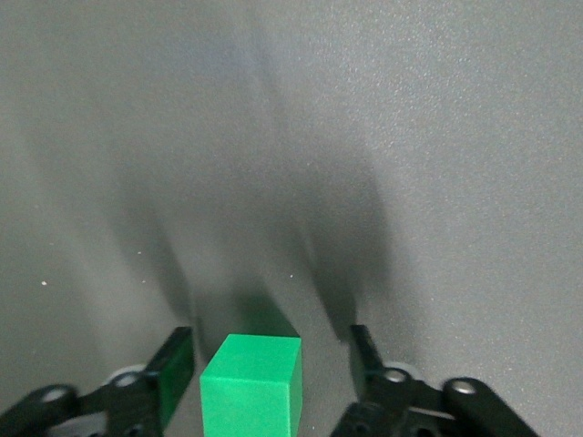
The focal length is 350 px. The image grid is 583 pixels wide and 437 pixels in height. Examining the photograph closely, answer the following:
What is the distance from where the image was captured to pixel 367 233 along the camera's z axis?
0.146 m

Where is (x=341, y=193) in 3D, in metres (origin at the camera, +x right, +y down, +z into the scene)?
(0.019, -0.012, 0.145)

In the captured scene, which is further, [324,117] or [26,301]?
[26,301]

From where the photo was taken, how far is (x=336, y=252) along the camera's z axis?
0.492 ft

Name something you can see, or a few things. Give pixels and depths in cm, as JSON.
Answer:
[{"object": "green cube", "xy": [250, 390], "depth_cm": 12.9}]

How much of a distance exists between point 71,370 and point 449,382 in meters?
0.178

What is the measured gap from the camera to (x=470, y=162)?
0.136 meters

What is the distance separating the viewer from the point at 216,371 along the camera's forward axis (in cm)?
13.5

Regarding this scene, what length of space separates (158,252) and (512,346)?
158 mm

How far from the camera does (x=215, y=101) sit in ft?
0.480

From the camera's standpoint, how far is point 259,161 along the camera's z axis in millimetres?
148

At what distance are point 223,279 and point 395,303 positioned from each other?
76 millimetres

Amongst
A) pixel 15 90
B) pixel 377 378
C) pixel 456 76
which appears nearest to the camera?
pixel 377 378

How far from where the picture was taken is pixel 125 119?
0.501 ft

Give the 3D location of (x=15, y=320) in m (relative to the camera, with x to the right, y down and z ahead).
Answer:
(-0.141, 0.050, 0.178)

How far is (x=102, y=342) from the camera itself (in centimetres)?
17.3

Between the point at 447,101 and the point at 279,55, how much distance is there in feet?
0.223
